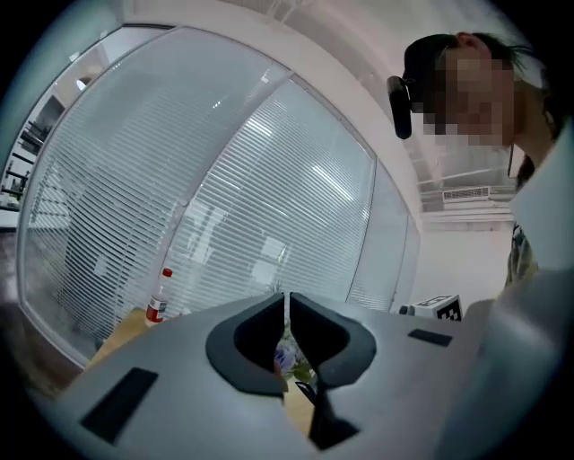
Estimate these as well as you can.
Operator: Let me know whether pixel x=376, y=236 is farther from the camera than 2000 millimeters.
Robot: no
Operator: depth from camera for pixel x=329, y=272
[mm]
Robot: 778 millimeters or so.
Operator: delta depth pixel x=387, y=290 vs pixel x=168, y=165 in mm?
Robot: It's 781 millimeters deeper.
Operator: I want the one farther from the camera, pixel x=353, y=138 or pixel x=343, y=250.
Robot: Farther: pixel x=353, y=138
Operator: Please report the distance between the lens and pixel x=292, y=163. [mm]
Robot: 682 millimeters, roughly.
